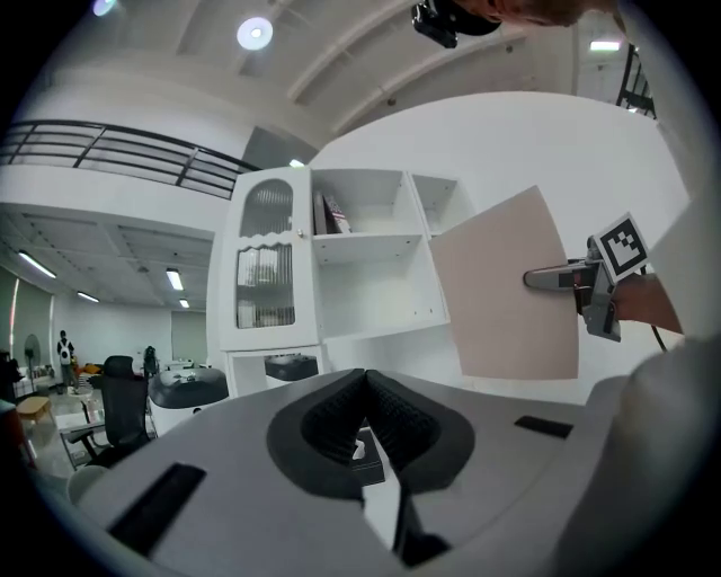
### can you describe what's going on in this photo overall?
it's a fisheye view from a gripper in a big white room with a balcony railing and ceiling lights. a white cabinet with a glass-paned door and open shelves stands in the middle, and on the right a second gripper with a square black and white marker is holding a flat pinkish-beige panel. part of a person shows at the top right, and there's an office area off to the left.

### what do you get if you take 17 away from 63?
that's 46

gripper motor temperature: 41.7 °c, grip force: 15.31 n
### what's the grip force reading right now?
the grip force is 15.31 n.

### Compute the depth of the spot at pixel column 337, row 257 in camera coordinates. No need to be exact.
roughly 68cm

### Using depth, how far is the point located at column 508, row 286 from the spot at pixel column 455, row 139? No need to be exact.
roughly 129cm

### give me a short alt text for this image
a wide-angle gripper view of a bright indoor space with white furniture and a pale panel being held up.

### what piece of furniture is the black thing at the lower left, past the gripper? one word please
chair

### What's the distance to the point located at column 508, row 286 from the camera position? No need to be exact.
roughly 24cm

